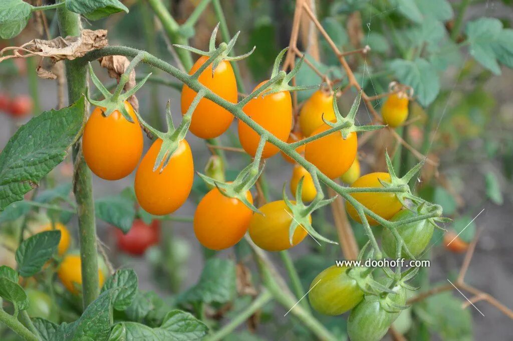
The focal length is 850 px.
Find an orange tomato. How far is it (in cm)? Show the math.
Pixel: (206, 108)
Opposite edges: (205, 137), (219, 63)
Size in pixels = √((219 - 205)² + (137 - 63)²) = 75 px
True size ≈ 3.7 cm
Depth = focal length × true size / size in pixels = 850 × 3.7 / 75 = 41.9 cm
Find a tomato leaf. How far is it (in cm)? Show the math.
Pixel: (164, 332)
Opposite edges: (110, 333), (206, 326)
Size in pixels = √((206 - 110)² + (333 - 326)²) = 96 px
True size ≈ 4.9 cm
Depth = focal length × true size / size in pixels = 850 × 4.9 / 96 = 43.4 cm
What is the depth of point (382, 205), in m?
0.398
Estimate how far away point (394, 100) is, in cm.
52.0
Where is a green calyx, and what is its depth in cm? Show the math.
Pixel: (171, 132)
Opposite edges: (153, 170), (201, 89)
Size in pixels = √((201 - 153)² + (170 - 89)²) = 94 px
True size ≈ 4.2 cm
Depth = focal length × true size / size in pixels = 850 × 4.2 / 94 = 38.0 cm
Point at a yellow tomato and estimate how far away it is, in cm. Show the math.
Pixel: (316, 111)
Opposite edges: (302, 134), (328, 93)
Size in pixels = √((328 - 302)² + (134 - 93)²) = 49 px
True size ≈ 2.8 cm
Depth = focal length × true size / size in pixels = 850 × 2.8 / 49 = 48.6 cm
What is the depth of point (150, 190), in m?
0.397
